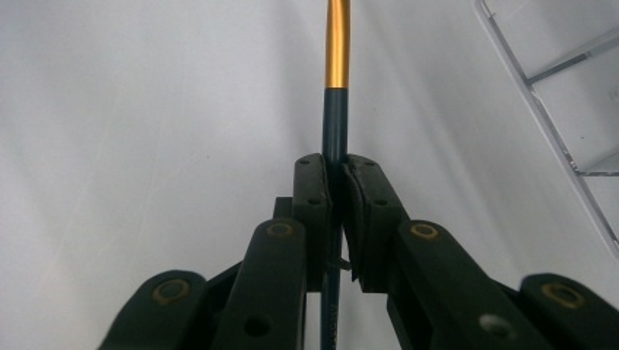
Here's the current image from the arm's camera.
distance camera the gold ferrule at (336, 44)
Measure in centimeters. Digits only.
8.2
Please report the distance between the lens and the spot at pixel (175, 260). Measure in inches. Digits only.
5.4
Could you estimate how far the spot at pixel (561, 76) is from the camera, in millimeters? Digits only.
122
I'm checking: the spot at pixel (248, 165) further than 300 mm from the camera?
nope
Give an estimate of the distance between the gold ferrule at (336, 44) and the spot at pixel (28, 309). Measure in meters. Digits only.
0.172
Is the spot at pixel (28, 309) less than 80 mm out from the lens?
nope
